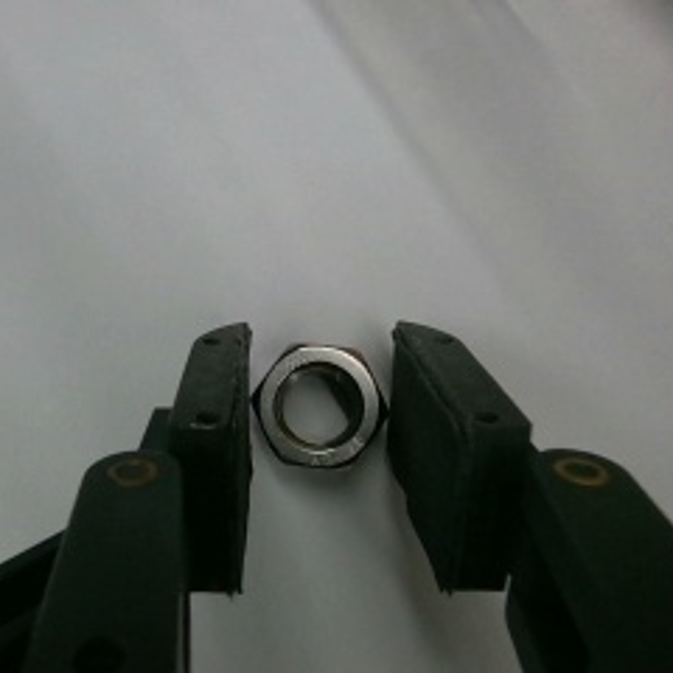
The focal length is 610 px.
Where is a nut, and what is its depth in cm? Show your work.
Location: (332, 363)
Endpoints: (276, 362), (362, 447)
Size in pixels = sqrt((362 - 276)**2 + (447 - 362)**2) = 121 px
True size ~ 2.0 cm
Depth = focal length * true size / size in pixels = 610 * 2.0 / 121 = 10.1 cm
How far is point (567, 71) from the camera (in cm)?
12.1
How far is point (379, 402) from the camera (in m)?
0.10
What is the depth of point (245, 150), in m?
0.12
